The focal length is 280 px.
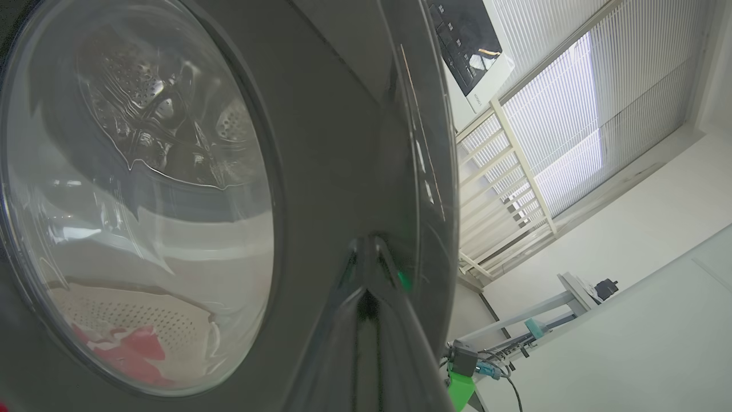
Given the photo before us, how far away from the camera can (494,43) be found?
41.7cm
